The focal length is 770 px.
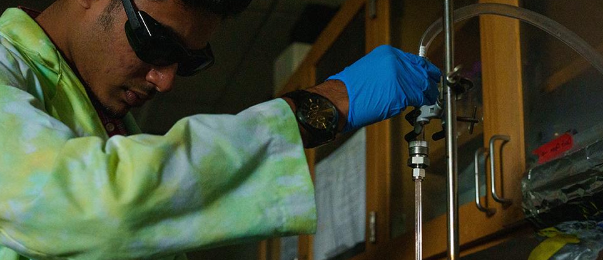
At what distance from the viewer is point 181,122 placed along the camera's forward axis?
764mm

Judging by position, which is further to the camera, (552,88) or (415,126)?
(552,88)

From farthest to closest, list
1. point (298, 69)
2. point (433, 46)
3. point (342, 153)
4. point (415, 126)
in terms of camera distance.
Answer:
point (298, 69)
point (342, 153)
point (433, 46)
point (415, 126)

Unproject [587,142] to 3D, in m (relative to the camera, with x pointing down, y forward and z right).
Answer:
(0.02, 1.09, 0.39)

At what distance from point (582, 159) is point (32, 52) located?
2.43 feet

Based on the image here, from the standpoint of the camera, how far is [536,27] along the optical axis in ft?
4.23

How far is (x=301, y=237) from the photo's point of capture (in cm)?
230

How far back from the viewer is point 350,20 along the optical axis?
6.65 feet

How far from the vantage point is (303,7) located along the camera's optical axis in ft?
9.20

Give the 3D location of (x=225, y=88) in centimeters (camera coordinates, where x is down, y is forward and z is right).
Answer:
(-19, 350, -35)

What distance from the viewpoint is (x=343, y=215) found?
1989 millimetres

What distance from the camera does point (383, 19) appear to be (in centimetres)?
179

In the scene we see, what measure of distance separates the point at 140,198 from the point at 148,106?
2.97m

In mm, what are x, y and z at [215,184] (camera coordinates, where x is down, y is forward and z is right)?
(53, 744, -83)

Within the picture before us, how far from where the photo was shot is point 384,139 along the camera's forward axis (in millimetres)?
1779

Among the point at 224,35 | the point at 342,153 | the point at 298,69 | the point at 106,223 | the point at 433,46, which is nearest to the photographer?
the point at 106,223

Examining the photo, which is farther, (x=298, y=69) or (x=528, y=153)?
(x=298, y=69)

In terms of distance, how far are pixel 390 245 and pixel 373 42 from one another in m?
0.48

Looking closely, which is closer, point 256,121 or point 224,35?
point 256,121

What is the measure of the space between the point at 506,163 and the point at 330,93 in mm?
466

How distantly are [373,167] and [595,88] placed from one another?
716 millimetres

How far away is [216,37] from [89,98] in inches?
76.3

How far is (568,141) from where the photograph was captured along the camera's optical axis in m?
1.12
